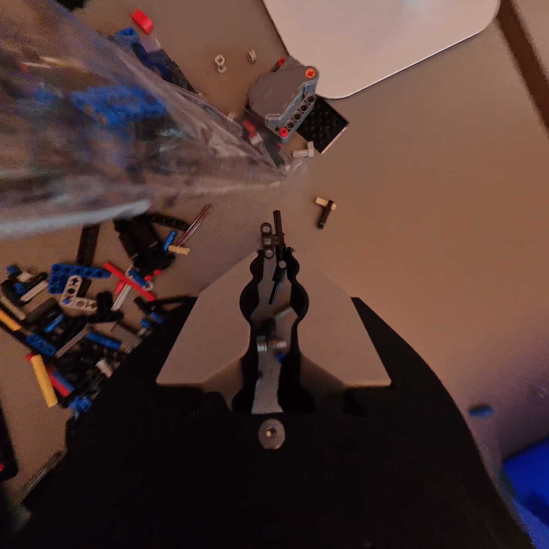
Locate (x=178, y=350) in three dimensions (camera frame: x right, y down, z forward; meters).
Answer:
(-0.030, 0.024, 0.072)

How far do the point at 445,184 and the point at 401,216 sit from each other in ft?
0.14

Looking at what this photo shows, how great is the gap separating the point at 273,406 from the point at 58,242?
213mm

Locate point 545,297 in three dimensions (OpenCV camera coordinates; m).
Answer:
(0.216, 0.018, 0.184)

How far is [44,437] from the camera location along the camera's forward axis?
0.18 metres

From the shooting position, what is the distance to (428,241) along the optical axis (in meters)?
0.18

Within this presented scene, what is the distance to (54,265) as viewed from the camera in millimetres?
174

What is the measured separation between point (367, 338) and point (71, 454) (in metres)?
0.08

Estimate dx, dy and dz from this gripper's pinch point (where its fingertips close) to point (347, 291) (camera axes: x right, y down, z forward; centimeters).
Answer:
(5.8, 2.8, 3.1)

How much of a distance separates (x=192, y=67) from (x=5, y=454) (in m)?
0.33

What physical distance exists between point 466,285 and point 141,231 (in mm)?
257

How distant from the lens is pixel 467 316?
0.18 meters

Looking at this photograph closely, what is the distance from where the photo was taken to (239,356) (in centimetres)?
7.0

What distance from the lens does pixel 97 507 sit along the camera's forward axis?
40 mm

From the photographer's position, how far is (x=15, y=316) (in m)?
0.18

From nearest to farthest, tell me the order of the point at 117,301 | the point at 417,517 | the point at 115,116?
the point at 417,517 → the point at 115,116 → the point at 117,301

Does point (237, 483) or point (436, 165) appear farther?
point (436, 165)

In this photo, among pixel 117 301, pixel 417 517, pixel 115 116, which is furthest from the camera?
pixel 117 301

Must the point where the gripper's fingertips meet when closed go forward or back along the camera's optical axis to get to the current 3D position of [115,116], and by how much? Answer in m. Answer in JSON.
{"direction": "back", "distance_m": 0.086}

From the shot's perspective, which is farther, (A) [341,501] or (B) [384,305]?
(B) [384,305]

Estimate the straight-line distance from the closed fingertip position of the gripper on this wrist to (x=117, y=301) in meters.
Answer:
0.13

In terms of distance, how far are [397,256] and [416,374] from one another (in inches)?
5.44

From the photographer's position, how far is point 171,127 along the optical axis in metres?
0.08

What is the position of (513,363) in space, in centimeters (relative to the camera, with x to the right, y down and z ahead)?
(19.0, 7.1, 18.3)

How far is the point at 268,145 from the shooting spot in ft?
0.58

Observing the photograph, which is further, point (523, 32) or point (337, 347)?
point (523, 32)

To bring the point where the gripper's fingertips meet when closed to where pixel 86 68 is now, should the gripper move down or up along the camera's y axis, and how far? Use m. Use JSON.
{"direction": "up", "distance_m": 0.038}
